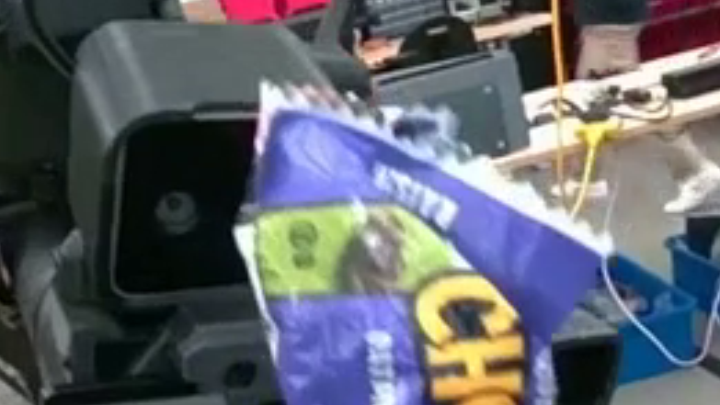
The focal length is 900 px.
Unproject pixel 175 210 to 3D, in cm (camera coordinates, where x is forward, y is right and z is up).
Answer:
(17.6, -3.7, -0.2)

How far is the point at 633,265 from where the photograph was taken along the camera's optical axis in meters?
2.965

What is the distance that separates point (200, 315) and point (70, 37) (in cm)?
8.0

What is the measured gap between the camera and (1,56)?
215mm

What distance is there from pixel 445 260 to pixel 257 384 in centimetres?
9.4

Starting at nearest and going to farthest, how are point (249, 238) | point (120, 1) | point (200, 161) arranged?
1. point (249, 238)
2. point (200, 161)
3. point (120, 1)

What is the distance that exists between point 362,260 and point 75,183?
11.2 cm

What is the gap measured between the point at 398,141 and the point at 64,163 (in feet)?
0.493

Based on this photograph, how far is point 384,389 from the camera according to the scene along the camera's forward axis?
9.2 cm

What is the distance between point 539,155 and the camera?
2.318 meters

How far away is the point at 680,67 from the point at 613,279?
694mm

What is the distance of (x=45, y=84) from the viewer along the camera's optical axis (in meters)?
0.217

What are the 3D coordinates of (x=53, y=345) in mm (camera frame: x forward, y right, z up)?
(195, -69, -32)

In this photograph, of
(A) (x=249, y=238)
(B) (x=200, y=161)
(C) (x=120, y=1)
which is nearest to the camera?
(A) (x=249, y=238)

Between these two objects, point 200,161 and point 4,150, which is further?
point 4,150

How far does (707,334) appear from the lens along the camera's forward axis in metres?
2.749

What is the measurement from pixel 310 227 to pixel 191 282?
98 millimetres

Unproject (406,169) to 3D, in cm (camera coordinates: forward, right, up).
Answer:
(9.7, 0.5, 0.3)

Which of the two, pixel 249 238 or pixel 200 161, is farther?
pixel 200 161

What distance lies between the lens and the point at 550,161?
7.607ft

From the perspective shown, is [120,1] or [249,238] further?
[120,1]

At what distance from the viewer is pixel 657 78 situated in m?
2.707

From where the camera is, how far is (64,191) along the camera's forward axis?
23.5cm
